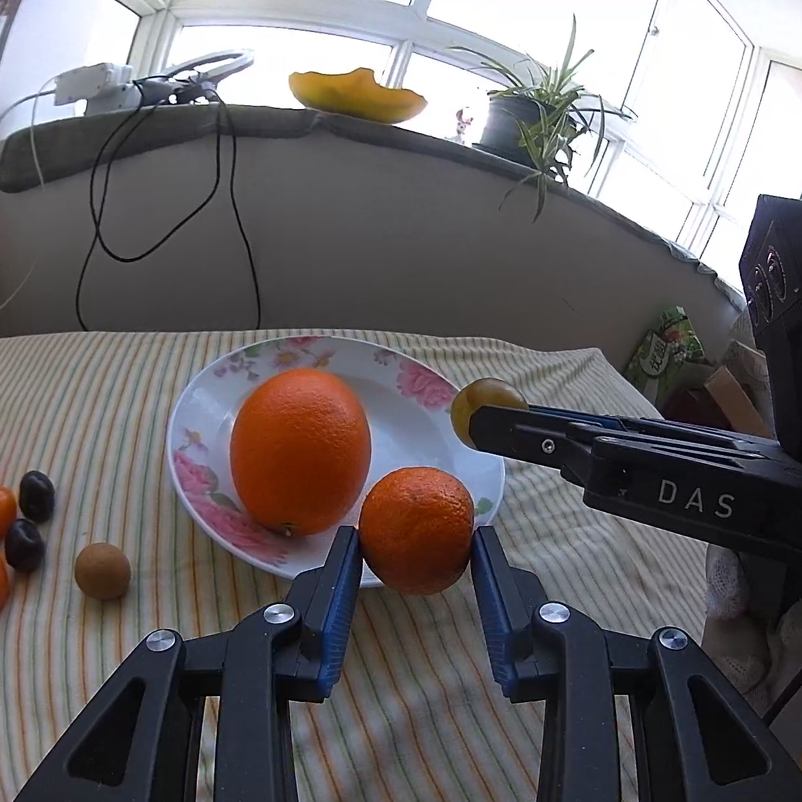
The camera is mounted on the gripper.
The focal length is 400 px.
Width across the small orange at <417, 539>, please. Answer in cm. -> 3.3 cm
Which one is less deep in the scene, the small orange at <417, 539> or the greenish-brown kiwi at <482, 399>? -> The small orange
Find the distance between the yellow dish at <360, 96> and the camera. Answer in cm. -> 33.2 cm
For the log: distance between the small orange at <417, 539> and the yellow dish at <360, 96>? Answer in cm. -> 47.3 cm
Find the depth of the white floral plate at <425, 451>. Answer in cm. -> 24.0 cm
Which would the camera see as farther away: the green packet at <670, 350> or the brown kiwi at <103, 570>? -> The green packet
